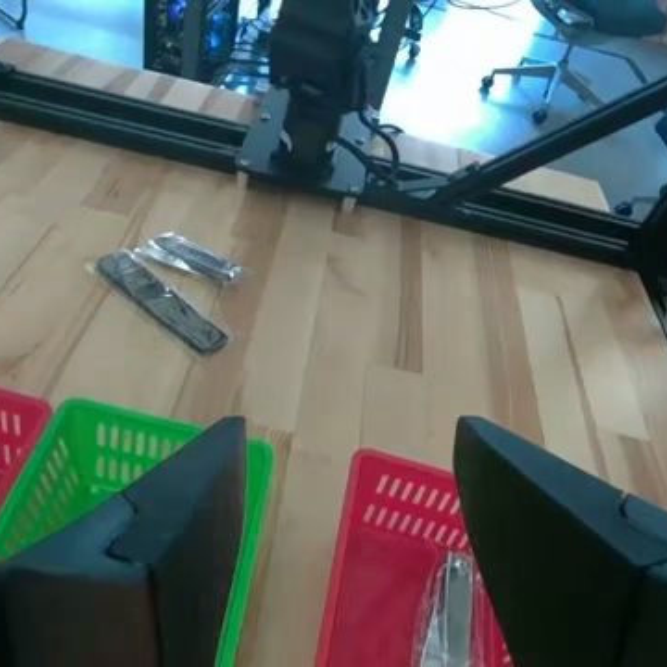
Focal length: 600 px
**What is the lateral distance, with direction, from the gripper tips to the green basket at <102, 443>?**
About 120 mm left.

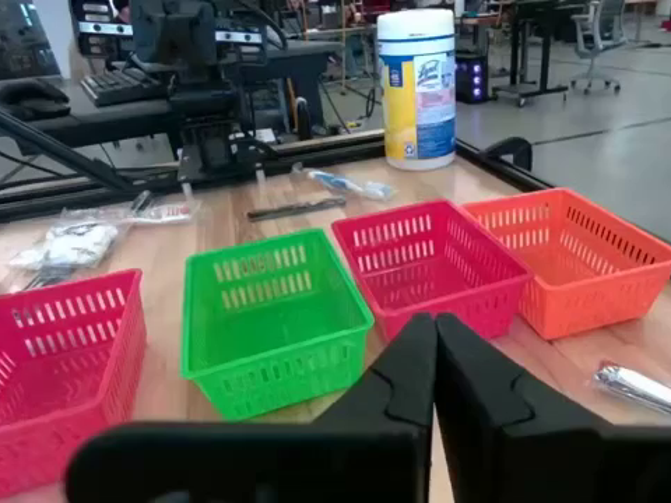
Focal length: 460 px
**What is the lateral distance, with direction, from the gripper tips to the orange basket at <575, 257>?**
About 161 mm right.

